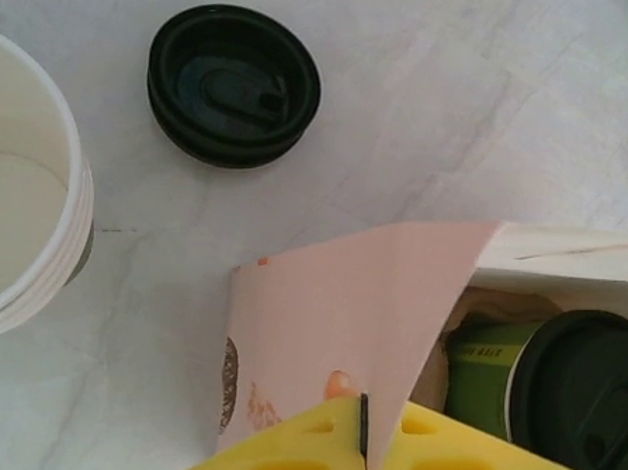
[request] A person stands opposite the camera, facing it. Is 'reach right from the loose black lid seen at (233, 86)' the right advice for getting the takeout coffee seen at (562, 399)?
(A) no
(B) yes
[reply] A
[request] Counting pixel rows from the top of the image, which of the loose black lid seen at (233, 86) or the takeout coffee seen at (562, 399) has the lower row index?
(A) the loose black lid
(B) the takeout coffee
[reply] A
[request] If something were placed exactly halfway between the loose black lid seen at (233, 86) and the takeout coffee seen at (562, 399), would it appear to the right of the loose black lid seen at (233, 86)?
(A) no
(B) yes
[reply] B
